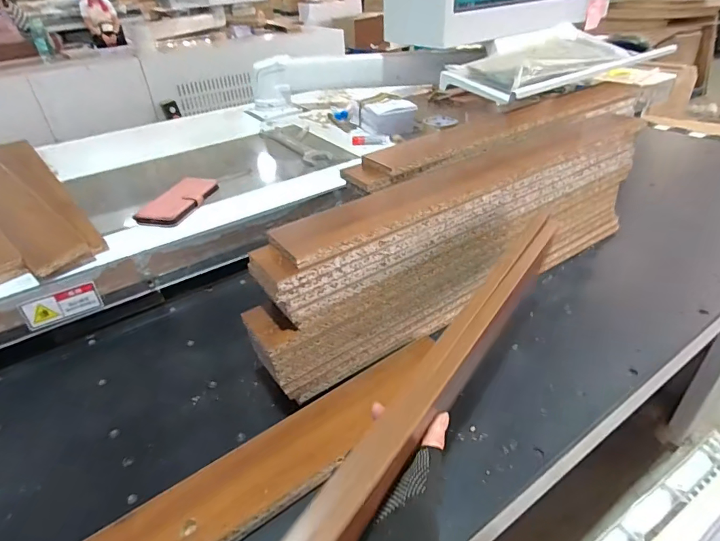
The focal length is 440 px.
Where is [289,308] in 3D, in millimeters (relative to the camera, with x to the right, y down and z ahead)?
(-82, 44, 503)

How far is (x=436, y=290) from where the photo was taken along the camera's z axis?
63.7 centimetres

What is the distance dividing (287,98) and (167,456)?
1094 mm

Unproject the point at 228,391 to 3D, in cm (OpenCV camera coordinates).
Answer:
(-18.3, 16.8, 60.7)

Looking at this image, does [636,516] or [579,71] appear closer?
[636,516]

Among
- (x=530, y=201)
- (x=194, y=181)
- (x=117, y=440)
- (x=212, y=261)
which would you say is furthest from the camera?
(x=194, y=181)

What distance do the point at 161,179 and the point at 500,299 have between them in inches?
35.15

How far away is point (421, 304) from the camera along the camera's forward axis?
2.057 feet

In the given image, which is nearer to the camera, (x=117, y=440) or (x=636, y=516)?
(x=117, y=440)

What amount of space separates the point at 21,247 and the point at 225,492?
1.711ft

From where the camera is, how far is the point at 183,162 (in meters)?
1.084

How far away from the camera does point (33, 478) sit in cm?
51.2

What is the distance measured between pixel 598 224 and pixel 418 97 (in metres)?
0.755

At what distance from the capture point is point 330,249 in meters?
0.511

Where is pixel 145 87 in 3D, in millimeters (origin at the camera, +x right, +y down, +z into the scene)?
(-1210, -1034, 2468)

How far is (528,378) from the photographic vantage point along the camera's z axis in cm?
60.2

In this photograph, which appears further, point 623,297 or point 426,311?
point 623,297

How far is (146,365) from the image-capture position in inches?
25.96

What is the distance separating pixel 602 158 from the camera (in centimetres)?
77.1

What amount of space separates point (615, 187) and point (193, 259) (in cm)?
80.3

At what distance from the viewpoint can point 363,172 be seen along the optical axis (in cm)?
73.8

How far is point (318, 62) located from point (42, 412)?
43.45 inches

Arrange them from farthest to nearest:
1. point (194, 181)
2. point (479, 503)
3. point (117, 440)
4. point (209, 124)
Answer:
point (209, 124)
point (194, 181)
point (117, 440)
point (479, 503)
